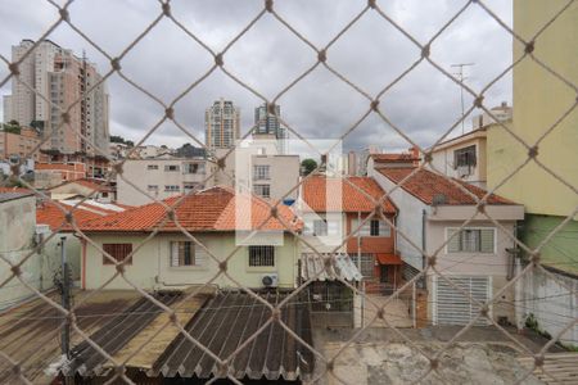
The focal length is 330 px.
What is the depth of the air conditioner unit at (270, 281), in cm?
580.3
